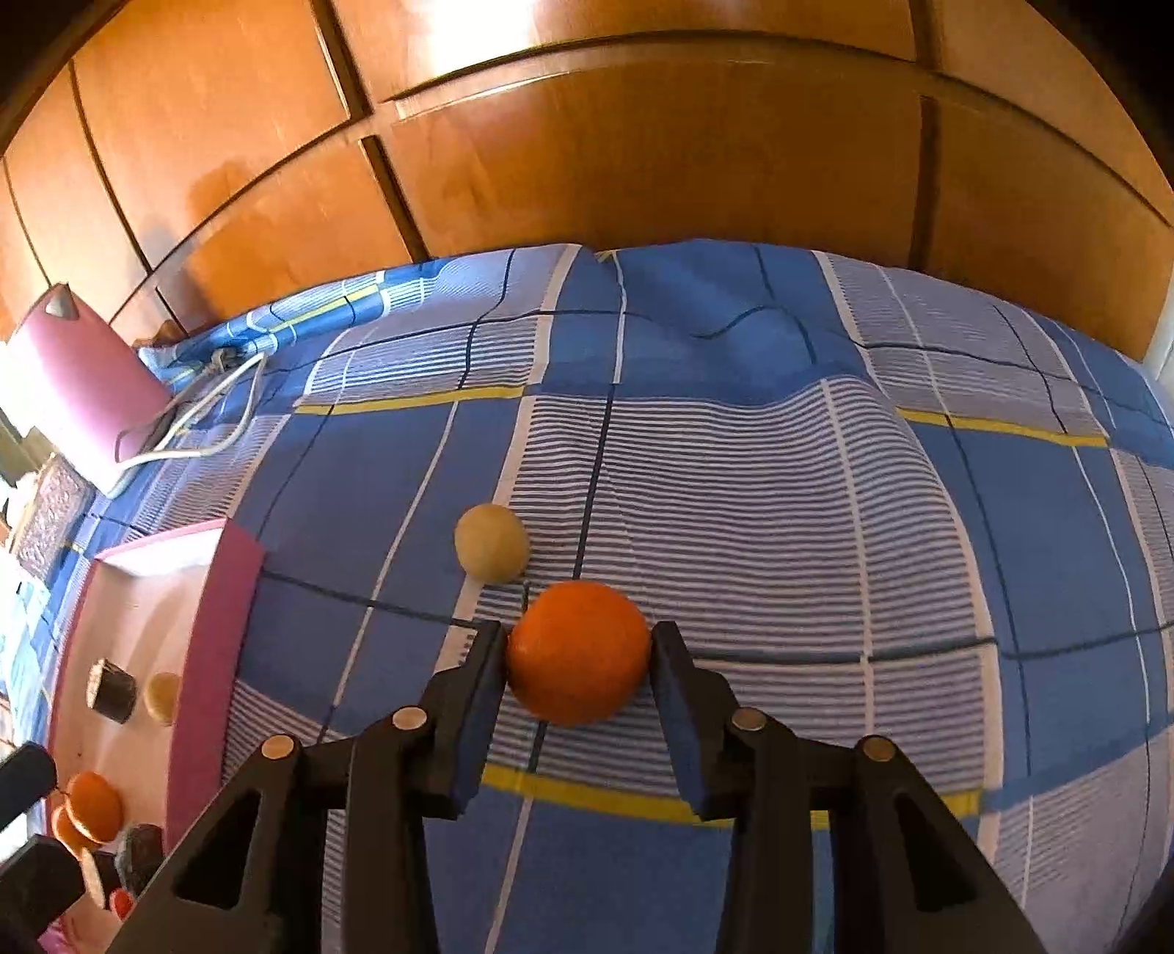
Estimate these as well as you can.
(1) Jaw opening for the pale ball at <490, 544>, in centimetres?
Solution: About 2.5 cm, judging by the image.
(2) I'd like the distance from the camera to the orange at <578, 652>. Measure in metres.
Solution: Maybe 0.099 m.
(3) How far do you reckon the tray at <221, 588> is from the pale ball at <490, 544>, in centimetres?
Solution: Roughly 12.8 cm.
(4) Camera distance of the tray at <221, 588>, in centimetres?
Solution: The camera is 14.8 cm from the tray at <221, 588>.
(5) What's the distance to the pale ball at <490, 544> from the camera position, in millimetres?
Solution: Its depth is about 143 mm.
